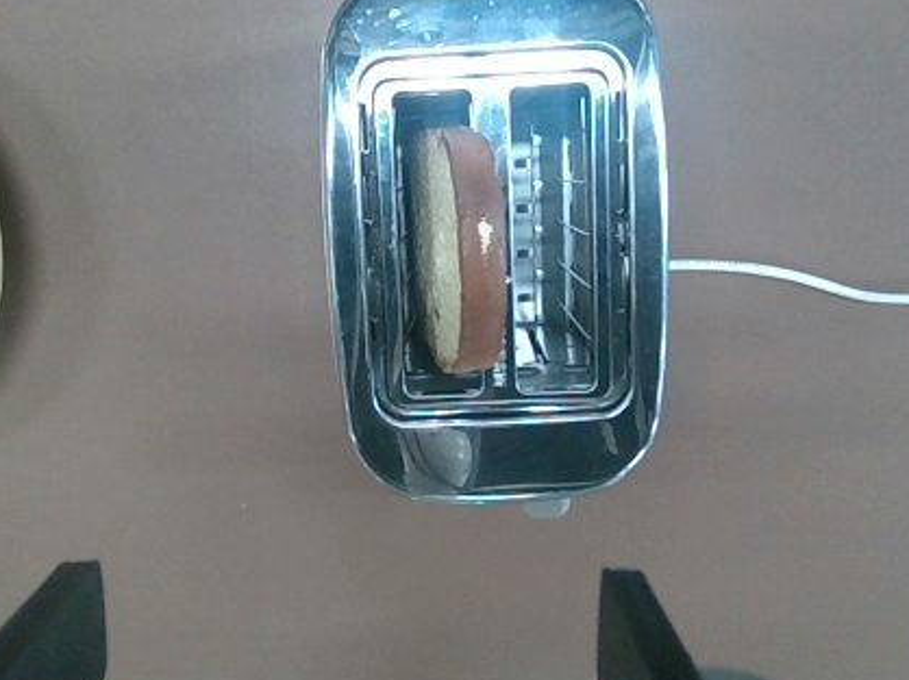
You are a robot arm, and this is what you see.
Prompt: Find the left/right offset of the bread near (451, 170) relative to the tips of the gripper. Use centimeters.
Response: 2.6 right

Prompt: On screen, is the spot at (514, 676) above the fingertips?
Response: no

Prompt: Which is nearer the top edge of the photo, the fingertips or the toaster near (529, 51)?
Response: the toaster near (529, 51)

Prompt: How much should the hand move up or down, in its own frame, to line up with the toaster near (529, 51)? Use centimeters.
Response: 13.6 up

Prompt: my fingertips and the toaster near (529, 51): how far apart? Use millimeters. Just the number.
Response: 267

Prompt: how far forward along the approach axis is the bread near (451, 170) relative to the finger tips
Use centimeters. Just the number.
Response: 18.0

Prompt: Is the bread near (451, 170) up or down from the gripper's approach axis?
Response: up

